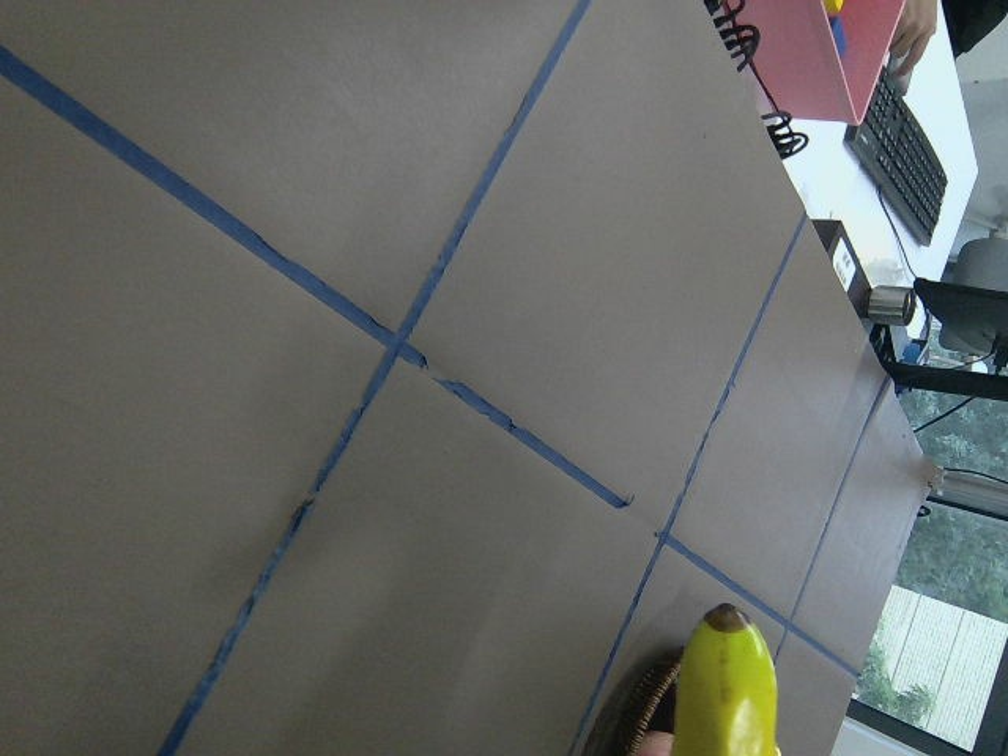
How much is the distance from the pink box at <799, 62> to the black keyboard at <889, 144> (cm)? about 47.9 cm
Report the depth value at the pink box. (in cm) about 79.4 cm
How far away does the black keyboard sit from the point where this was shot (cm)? about 117.0 cm
